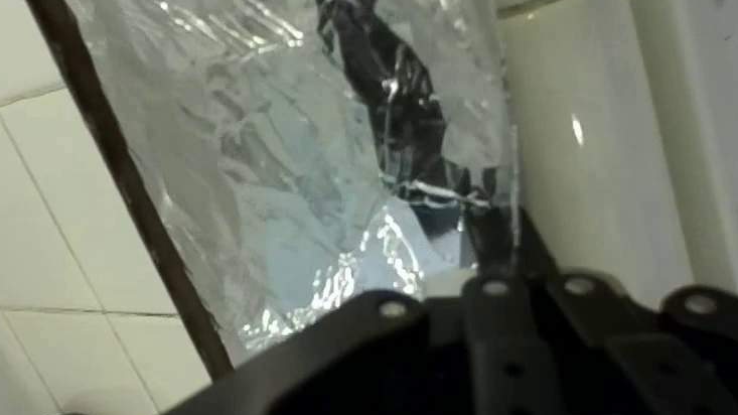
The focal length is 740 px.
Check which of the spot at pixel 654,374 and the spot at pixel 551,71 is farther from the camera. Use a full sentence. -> Depth comparison of the spot at pixel 654,374 and the spot at pixel 551,71: the farther is the spot at pixel 551,71.
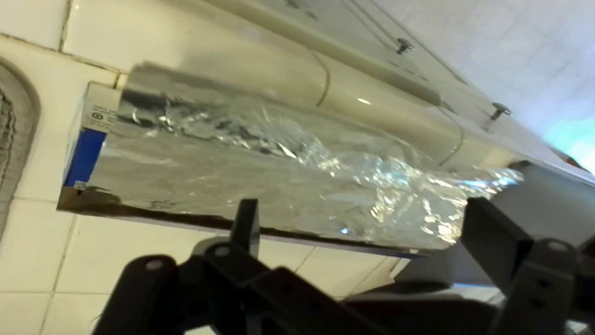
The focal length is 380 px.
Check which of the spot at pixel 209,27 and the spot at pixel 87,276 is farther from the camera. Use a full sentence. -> Depth comparison of the spot at pixel 209,27 and the spot at pixel 87,276: the farther is the spot at pixel 87,276.
